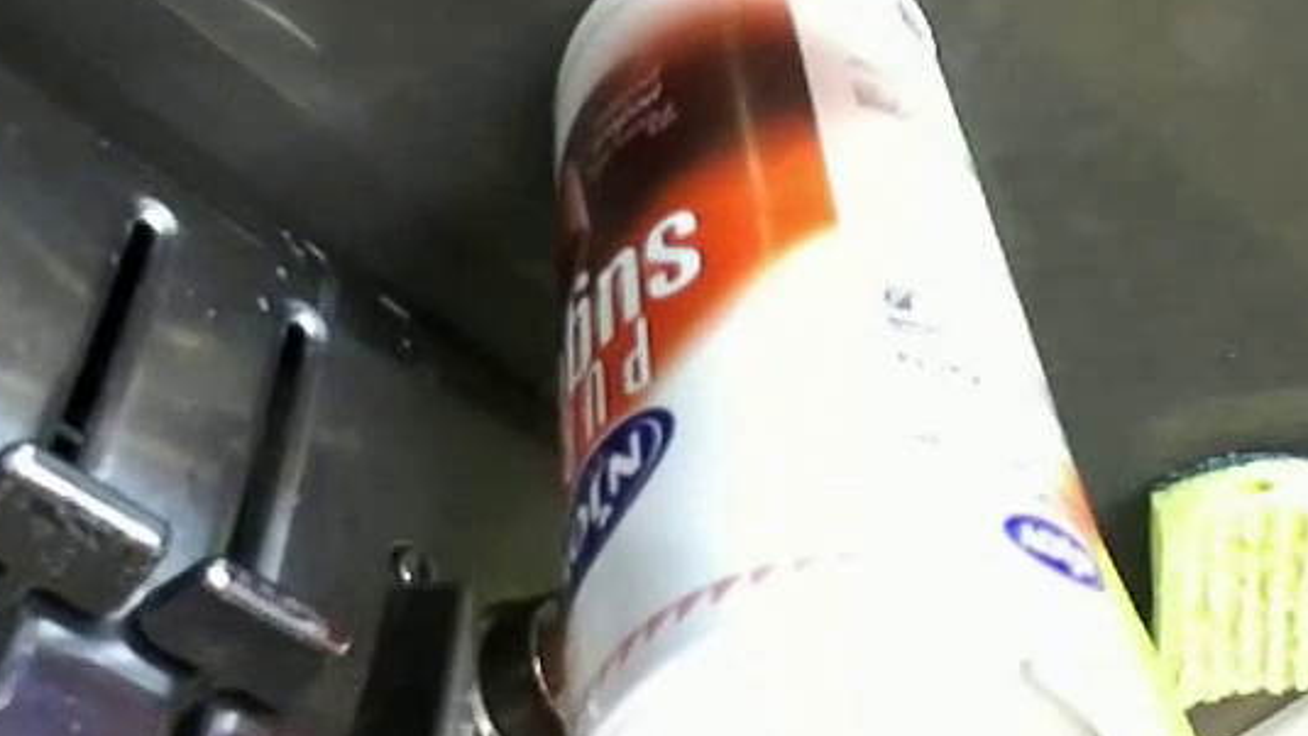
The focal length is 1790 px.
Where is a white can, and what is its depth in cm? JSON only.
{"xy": [874, 715], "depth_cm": 21.7}
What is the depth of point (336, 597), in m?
0.303
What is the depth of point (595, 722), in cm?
22.3
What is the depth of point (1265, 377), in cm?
42.3
